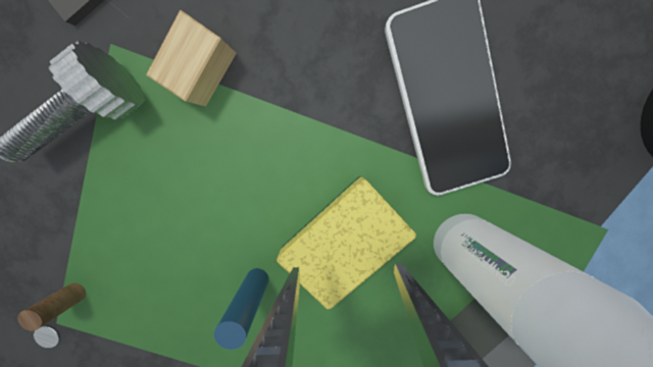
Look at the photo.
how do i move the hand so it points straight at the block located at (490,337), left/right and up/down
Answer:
Depth aside, aligning with the block located at (490,337) needs a move of 120 millimetres to the right and 96 millimetres down.
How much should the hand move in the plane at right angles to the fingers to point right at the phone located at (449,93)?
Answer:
The planar move that aligns the end effector with the phone located at (449,93) is 85 millimetres to the right and 83 millimetres up.
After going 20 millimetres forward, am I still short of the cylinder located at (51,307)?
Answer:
Yes.
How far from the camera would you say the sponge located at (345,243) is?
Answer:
From the viewpoint of this photo, the sponge located at (345,243) is 199 millimetres away.
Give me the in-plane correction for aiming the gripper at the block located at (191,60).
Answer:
Before approaching the block located at (191,60), the arm must first move 100 millimetres to the left and 105 millimetres up.
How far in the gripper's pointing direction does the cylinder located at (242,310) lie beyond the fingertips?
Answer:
Only counting the approach direction, the cylinder located at (242,310) is forward of the fingertip plane by 19 millimetres.
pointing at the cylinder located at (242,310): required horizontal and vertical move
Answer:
In its own frame, the gripper should go toward the cylinder located at (242,310) by 70 millimetres to the left and 54 millimetres down.
